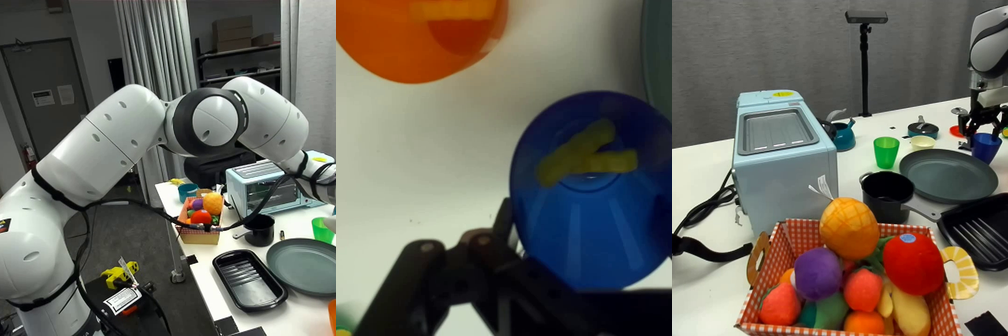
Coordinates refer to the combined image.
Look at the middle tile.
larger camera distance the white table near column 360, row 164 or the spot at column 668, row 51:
the white table near column 360, row 164
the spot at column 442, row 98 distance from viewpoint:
22.8 centimetres
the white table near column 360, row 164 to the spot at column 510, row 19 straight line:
14.7 centimetres
